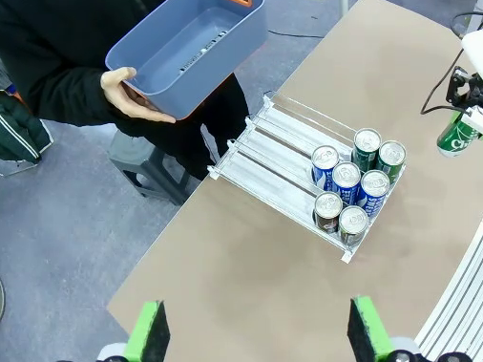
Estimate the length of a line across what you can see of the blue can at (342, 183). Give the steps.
Physical size ≈ 4.7 cm
Edge pixels: (333, 183), (359, 183)
Apparent size = 359 - 333 = 26 px
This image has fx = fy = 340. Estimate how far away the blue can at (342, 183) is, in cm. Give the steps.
Depth = focal length * physical size / apparent size = 340 * 4.7 / 26 = 61.5 cm
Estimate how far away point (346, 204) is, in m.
0.667
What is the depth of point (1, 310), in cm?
175.8
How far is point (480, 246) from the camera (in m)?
0.749
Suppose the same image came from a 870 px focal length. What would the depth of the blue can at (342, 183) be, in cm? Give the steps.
Depth = focal length * physical size / apparent size = 870 * 4.7 / 26 = 157.3 cm
